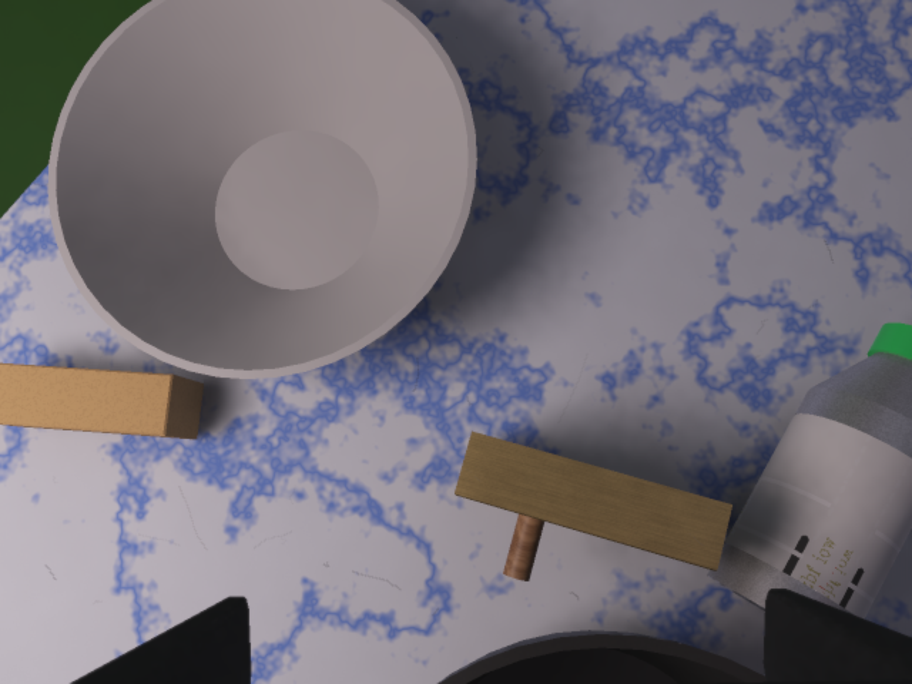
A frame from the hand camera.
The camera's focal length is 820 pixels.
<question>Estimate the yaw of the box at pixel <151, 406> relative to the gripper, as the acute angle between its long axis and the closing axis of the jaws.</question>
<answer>5 deg</answer>
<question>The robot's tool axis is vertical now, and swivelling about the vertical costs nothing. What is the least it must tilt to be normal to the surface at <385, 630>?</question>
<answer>0 deg</answer>
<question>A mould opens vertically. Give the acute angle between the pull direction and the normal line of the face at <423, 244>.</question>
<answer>52 deg</answer>
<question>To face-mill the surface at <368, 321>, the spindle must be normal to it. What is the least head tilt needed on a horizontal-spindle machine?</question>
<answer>37 deg</answer>
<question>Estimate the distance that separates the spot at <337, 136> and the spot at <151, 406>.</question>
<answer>6.0 inches</answer>
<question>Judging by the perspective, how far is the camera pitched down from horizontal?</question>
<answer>80 deg</answer>
